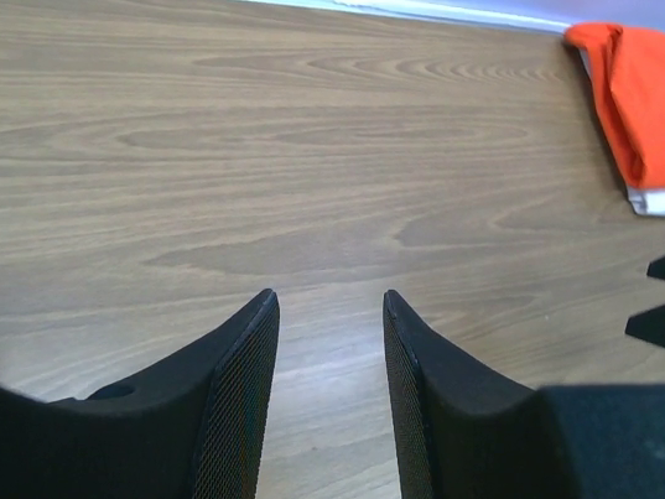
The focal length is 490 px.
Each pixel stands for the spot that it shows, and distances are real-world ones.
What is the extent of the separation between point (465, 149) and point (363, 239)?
0.152 metres

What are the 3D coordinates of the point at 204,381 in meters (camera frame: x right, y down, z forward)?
(-0.022, 0.022, 0.083)

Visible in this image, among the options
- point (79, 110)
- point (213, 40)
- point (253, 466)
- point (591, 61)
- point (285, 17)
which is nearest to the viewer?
point (253, 466)

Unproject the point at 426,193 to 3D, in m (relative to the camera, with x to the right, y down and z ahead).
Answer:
(0.083, -0.049, 0.423)

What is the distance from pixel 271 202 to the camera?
369 millimetres

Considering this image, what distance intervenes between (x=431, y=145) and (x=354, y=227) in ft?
0.402

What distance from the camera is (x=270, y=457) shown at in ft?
1.010

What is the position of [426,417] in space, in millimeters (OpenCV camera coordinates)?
(13, 23, 67)

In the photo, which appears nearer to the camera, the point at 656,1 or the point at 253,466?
the point at 253,466

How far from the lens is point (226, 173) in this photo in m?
0.364

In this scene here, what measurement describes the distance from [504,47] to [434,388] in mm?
550

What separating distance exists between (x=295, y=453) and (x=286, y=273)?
122mm

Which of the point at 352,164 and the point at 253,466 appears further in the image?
the point at 352,164

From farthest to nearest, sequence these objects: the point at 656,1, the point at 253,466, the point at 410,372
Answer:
the point at 656,1 > the point at 253,466 > the point at 410,372

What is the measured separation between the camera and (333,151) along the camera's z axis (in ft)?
1.326

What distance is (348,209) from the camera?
0.390m

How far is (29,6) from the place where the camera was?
35.5 centimetres

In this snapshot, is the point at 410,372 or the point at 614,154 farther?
the point at 614,154

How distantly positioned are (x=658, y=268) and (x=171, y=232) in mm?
348

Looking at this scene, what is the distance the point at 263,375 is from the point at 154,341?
8.26 inches

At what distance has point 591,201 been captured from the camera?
49.5 centimetres

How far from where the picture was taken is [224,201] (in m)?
0.357

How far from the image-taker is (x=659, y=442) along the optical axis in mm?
31
